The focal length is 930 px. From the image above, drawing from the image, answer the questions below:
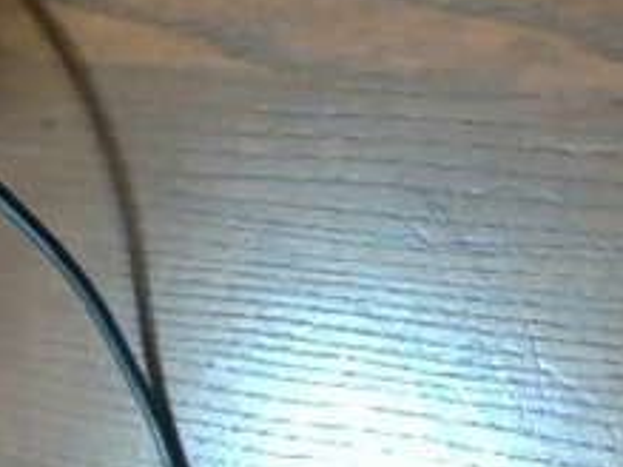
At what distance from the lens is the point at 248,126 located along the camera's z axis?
0.735ft

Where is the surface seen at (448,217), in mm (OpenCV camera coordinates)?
(32, -4, 215)

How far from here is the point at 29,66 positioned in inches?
9.36

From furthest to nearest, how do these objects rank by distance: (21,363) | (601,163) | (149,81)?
(21,363), (149,81), (601,163)

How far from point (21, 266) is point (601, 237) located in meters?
0.151

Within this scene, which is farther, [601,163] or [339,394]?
[339,394]

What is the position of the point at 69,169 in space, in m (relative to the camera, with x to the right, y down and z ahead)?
(-0.063, -0.017, 0.241)

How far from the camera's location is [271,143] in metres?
0.224

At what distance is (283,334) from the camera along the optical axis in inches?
9.20

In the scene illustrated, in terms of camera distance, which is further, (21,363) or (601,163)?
(21,363)

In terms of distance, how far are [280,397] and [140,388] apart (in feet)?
0.124

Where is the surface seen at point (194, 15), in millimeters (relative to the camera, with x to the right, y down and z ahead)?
(-28, -53, 222)

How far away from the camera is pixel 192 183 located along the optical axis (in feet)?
0.761

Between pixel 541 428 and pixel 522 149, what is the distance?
2.61 inches

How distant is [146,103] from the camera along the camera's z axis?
9.08 inches

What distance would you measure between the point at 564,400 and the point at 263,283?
77mm

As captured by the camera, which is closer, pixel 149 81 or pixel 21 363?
pixel 149 81

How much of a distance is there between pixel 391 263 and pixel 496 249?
0.025m

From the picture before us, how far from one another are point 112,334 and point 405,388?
78mm

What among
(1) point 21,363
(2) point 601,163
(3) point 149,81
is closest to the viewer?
(2) point 601,163

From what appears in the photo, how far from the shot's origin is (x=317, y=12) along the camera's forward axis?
0.213 meters

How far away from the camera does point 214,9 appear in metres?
0.220

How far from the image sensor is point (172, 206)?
23.5cm
